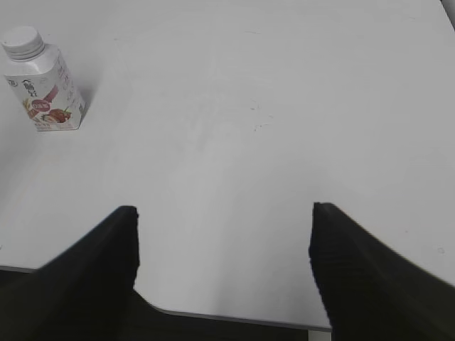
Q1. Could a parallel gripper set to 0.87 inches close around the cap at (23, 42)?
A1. No

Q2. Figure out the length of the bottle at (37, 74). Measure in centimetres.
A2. Approximately 12.3 centimetres.

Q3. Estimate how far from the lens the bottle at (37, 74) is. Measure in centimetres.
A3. It's about 36.7 centimetres away.

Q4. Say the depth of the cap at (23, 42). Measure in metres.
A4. It's 0.351 metres away.

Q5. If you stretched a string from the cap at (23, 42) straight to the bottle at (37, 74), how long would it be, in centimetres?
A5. About 3.2 centimetres apart.

